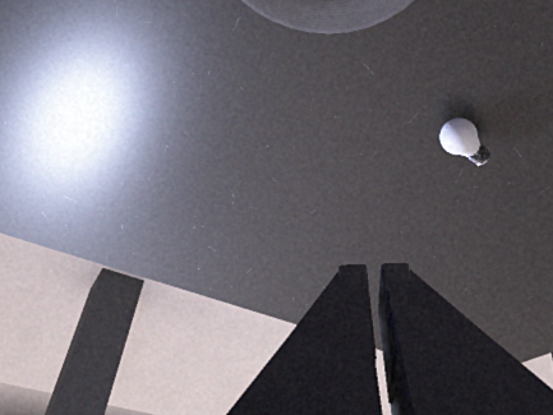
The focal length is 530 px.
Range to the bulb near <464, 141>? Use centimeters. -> Roughly 42.4cm from the viewpoint.
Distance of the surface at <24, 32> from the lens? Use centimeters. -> It's roughly 43.0cm from the lens.
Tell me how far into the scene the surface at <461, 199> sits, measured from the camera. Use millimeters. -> Around 530mm.
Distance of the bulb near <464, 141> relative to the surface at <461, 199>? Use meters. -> Around 0.121m, point to point.
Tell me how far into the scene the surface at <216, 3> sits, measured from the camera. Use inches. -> The camera is 15.2in from the surface at <216, 3>.
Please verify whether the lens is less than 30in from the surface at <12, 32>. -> yes
